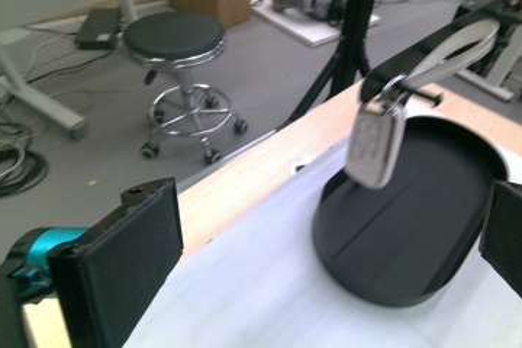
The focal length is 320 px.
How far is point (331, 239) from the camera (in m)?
0.33
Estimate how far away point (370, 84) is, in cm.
20.6
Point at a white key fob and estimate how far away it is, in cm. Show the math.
Pixel: (376, 135)
Edge pixels: (349, 138), (397, 150)
Apparent size = sqrt((397 - 349)^2 + (150 - 138)^2) = 49 px
True size ≈ 3.6 cm
Distance from the camera = focal length * true size / apparent size = 320 * 3.6 / 49 = 23.5 cm
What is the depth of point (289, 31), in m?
2.03
